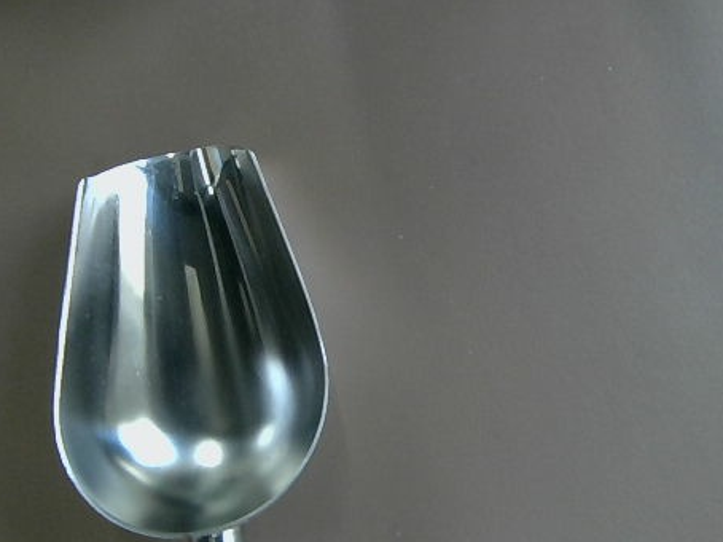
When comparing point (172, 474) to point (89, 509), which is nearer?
point (172, 474)

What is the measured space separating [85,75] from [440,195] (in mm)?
156

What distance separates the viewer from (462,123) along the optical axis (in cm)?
29.6

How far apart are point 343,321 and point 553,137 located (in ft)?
0.37

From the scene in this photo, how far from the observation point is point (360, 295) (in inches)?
11.57

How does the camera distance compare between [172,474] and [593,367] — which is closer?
[172,474]

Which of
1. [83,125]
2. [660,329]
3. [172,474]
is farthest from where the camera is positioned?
[83,125]

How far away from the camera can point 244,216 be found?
0.28 m

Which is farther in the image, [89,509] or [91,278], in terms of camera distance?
[89,509]

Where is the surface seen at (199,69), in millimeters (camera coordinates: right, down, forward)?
(-67, -83, 305)

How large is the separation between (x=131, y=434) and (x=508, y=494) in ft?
0.47

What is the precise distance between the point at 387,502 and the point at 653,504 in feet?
0.33

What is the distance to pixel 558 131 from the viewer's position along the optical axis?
0.29 metres

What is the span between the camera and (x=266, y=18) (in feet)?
1.00

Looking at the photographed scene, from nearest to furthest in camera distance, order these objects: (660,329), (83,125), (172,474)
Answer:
(172,474)
(660,329)
(83,125)

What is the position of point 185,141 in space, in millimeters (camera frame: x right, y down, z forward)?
(-72, -53, 303)

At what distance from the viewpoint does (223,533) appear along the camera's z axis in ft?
0.93

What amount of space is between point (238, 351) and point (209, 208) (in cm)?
5.6

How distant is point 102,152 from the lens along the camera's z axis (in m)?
0.30

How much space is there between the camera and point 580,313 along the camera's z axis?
0.29 metres

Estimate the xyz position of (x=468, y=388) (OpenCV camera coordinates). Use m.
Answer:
(0.042, 0.046, 0.288)

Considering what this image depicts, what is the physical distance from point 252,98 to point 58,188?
0.09m

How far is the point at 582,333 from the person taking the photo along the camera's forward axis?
28.7cm
